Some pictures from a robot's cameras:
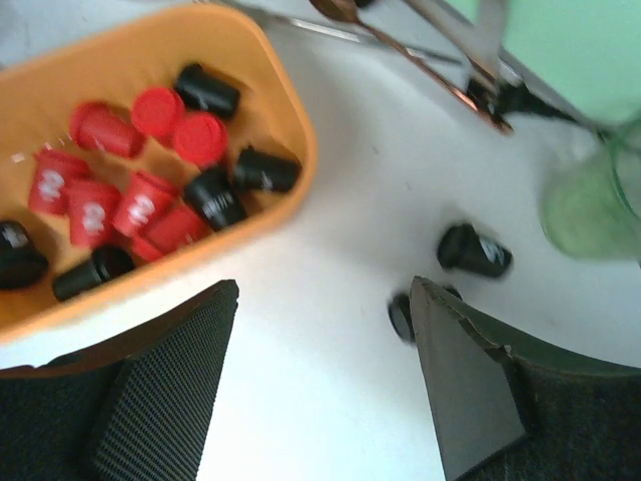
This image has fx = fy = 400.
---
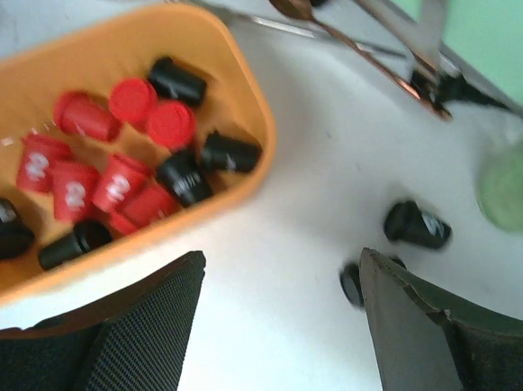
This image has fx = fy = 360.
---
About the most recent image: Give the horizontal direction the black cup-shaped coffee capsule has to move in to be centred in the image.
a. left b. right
b.
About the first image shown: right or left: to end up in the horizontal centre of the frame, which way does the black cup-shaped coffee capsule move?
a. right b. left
a.
